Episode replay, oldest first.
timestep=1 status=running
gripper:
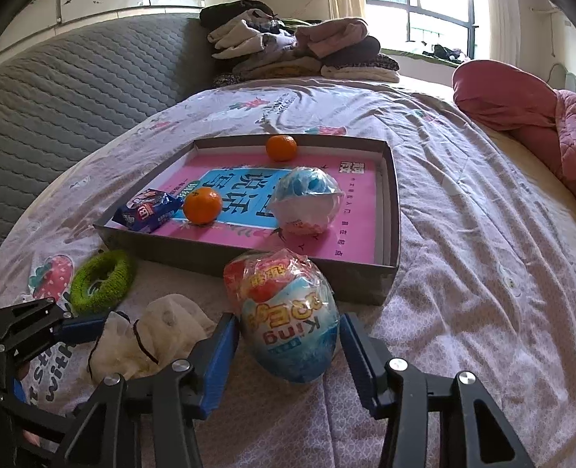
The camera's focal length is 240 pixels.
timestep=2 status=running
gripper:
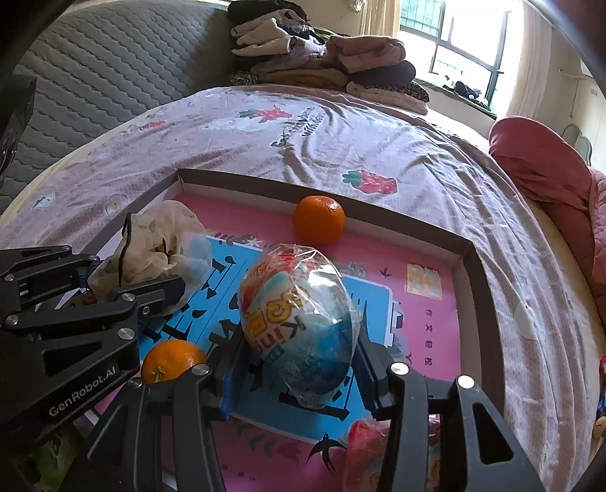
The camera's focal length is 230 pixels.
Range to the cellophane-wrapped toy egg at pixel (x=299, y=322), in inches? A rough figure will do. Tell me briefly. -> The depth is 3 inches.
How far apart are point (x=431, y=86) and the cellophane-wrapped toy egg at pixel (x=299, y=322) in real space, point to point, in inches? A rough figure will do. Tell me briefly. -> Just about 111 inches.
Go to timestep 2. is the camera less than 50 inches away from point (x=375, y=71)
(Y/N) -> Y
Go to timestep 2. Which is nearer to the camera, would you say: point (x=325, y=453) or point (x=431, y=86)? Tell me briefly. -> Point (x=325, y=453), I think.
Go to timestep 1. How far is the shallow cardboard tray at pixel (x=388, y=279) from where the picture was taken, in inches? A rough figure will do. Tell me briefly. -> That's 5 inches.
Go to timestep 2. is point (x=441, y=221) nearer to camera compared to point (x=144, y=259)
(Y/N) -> N
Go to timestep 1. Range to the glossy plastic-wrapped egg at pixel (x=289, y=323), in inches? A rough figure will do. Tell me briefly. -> That's 4 inches.
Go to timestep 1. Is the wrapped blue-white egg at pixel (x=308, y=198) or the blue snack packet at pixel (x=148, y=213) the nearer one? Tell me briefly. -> Should be the wrapped blue-white egg.
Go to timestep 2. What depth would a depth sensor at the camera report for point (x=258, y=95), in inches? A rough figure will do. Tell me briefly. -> Point (x=258, y=95) sits about 21 inches away.
